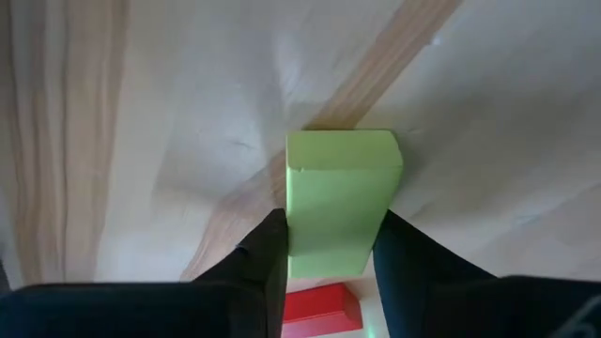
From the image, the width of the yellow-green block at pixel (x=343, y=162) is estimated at 2.9 cm.
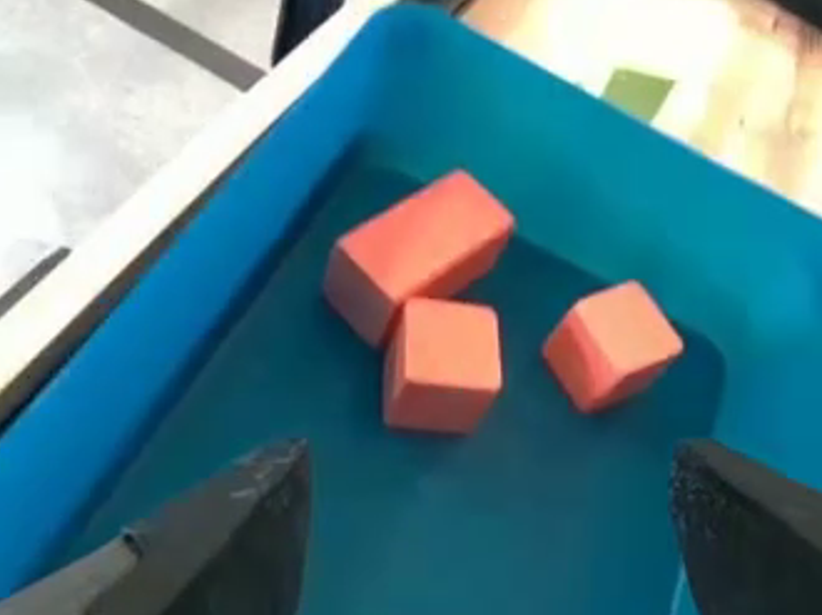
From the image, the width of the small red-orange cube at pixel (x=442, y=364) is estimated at 3.4 cm.
